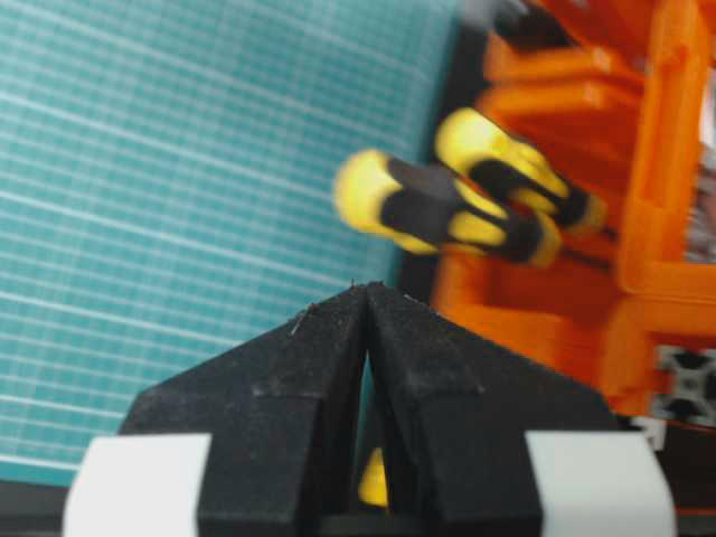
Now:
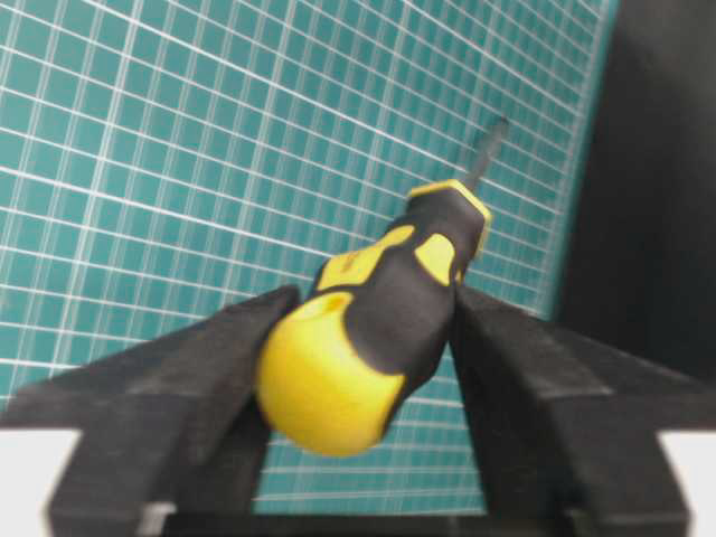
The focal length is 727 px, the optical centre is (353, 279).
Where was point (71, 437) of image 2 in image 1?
on the gripper
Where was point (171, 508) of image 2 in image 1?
on the gripper
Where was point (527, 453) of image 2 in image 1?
on the gripper
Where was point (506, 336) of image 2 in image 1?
on the gripper
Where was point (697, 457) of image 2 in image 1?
on the gripper
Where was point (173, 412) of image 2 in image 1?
on the gripper
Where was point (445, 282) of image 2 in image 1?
moved
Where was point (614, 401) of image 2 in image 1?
on the gripper
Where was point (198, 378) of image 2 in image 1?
on the gripper
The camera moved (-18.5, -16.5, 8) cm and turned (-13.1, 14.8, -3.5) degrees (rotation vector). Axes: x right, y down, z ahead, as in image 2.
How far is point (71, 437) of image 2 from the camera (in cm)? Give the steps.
Match in image 1: it moves with the camera, so can't triangulate
Depth ≈ 8.0 cm
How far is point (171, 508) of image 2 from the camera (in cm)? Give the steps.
Match in image 1: it moves with the camera, so can't triangulate
Depth ≈ 8.5 cm
